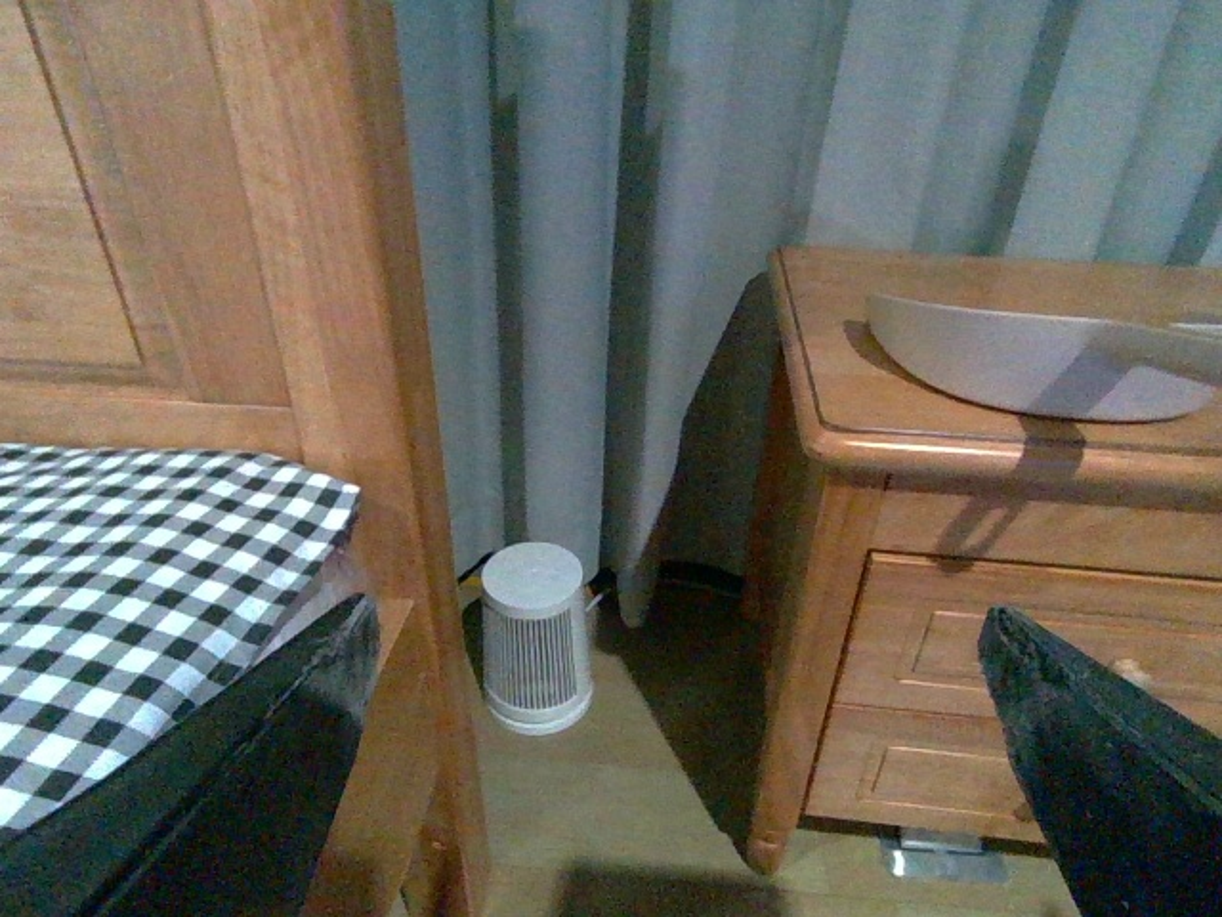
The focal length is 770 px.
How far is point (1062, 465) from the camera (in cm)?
44.7
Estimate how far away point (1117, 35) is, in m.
0.64
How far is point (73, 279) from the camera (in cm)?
37.8
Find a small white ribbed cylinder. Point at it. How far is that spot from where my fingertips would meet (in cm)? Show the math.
Where the fingertips would meet: pixel (677, 629), depth: about 10.2 cm
Small white ribbed cylinder: pixel (531, 635), depth: about 81.9 cm
Ahead = object depth - fingertip depth = 81.9 - 10.2 = 71.7 cm
Right of the fingertips: about -9.3 cm
Down from the fingertips: about 15.7 cm
Straight-line distance = sqrt(ahead^2 + right^2 + down^2) = sqrt(71.7^2 + (-9.3)^2 + 15.7^2) = 74.0 cm
